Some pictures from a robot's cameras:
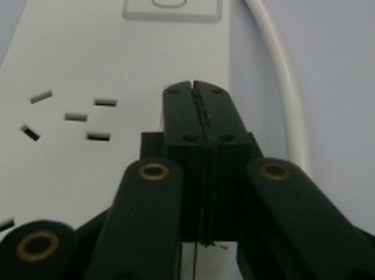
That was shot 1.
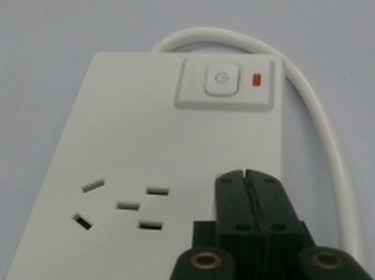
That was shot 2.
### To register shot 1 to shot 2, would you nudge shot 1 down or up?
Down.

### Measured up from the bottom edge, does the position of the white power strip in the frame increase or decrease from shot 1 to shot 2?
Decrease.

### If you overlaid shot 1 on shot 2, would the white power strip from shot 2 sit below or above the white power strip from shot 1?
Below.

